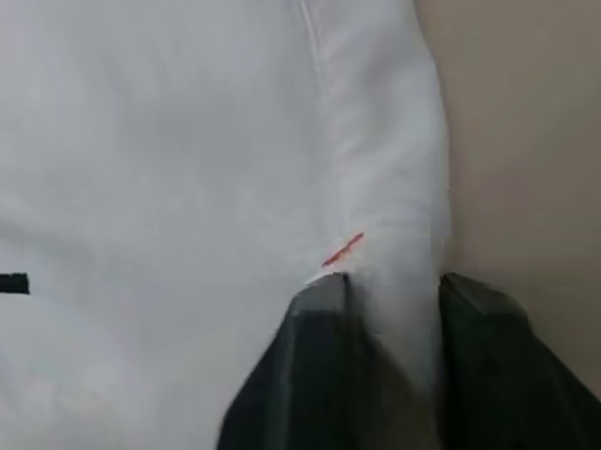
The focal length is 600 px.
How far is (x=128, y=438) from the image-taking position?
0.101 metres

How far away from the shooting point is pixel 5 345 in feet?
0.361

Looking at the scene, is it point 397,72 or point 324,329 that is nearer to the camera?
point 324,329

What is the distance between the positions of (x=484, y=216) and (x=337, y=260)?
0.025m

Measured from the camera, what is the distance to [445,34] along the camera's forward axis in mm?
99

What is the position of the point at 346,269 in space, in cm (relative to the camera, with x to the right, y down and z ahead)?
(0.7, 0.7, 9.4)

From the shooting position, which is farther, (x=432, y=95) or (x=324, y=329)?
(x=432, y=95)

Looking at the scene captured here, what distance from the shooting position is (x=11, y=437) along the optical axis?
106mm

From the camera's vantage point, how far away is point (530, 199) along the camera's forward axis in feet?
0.311

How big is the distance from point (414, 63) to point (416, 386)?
52mm

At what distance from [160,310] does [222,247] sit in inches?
0.62

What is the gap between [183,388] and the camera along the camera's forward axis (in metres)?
0.102

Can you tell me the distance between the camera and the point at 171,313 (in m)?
0.105

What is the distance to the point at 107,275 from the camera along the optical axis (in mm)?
107

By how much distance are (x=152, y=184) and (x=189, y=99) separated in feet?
0.053

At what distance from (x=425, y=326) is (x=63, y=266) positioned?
0.212 ft

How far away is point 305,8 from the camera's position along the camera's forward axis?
10.2 cm

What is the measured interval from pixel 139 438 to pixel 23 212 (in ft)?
0.150

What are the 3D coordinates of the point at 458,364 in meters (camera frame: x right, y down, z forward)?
(0.021, 0.018, 0.077)

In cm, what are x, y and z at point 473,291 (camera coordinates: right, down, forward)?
(2.5, 0.9, 8.4)
